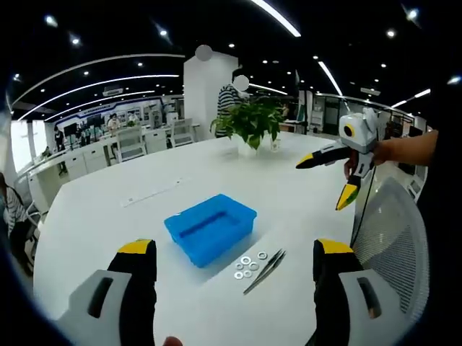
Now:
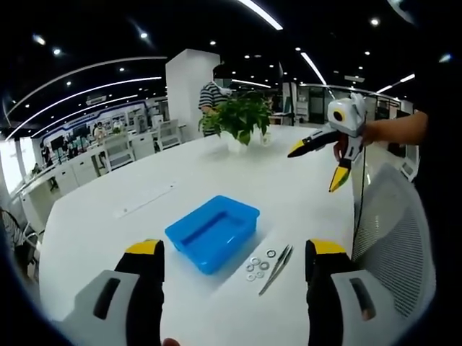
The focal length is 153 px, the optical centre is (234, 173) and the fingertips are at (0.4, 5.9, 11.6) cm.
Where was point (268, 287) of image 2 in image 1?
[255, 288]
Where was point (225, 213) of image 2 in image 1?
[225, 212]
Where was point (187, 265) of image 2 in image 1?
[181, 257]
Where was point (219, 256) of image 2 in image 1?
[212, 251]
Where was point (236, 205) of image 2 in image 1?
[235, 204]
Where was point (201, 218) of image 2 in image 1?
[201, 214]
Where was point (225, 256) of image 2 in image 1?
[218, 253]
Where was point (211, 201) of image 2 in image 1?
[213, 199]
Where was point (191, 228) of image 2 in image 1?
[190, 222]
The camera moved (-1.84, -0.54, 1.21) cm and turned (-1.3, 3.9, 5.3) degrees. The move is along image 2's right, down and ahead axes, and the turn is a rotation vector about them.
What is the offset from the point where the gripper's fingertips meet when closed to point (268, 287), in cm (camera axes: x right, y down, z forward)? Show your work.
In image 1: (255, 288)
Lens distortion: too large to triangulate
Depth: about 19.6 cm
Right of the camera: about 5.7 cm
Down from the camera: about 18.9 cm
Offset = (right, down, depth) - fingertips = (5.7, 18.9, 19.6) - (0.4, 5.9, 11.6) = (5.3, 13.0, 8.0) cm
Between the fingers? no
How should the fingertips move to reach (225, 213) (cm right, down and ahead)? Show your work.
In image 1: (225, 212)
Lens distortion: small
Corrected for the turn = (225, 212) rotated by (1.3, -3.9, -5.3) degrees = (218, 210)
Disparity in x = 218 - 225 = -7 px, too small to triangulate
Depth: about 38.0 cm
Right of the camera: about -2.3 cm
Down from the camera: about 10.2 cm
Offset = (right, down, depth) - fingertips = (-2.3, 10.2, 38.0) - (0.4, 5.9, 11.6) = (-2.7, 4.3, 26.4) cm
Between the fingers? no
